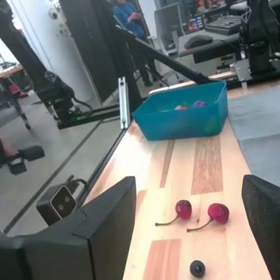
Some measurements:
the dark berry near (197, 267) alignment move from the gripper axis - right: 2.2 cm and down: 15.2 cm
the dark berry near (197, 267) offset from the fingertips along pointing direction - 9.5 cm
